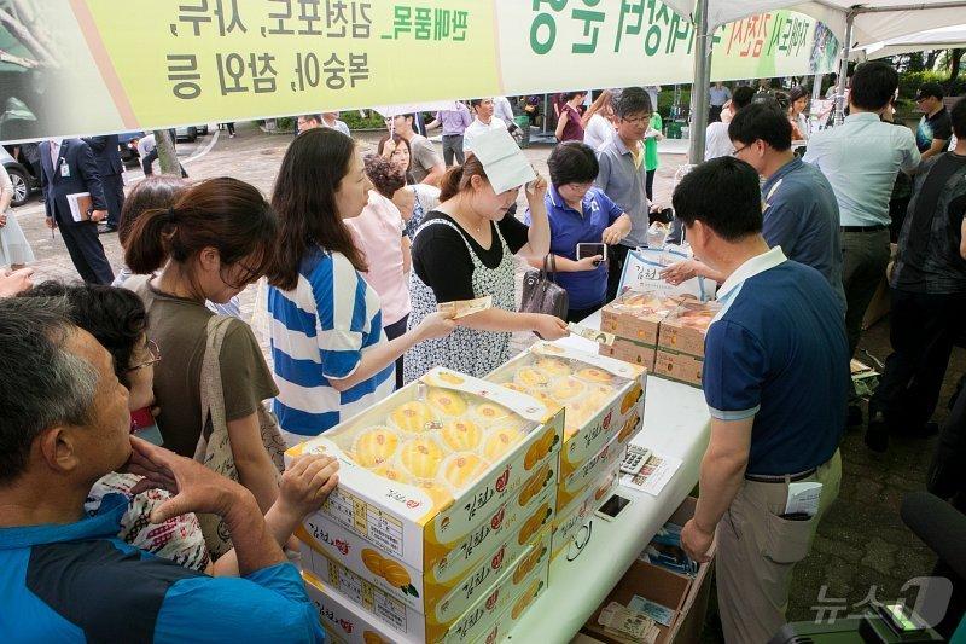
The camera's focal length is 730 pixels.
Quick check: width of the cardboard fruit box seen at (434, 470)?

32 cm.

Quick check: width of the woman holding paper seen at (329, 293)?

46 cm.

What does the cardboard fruit box seen at (434, 470) measure lengthwise?

48 cm.

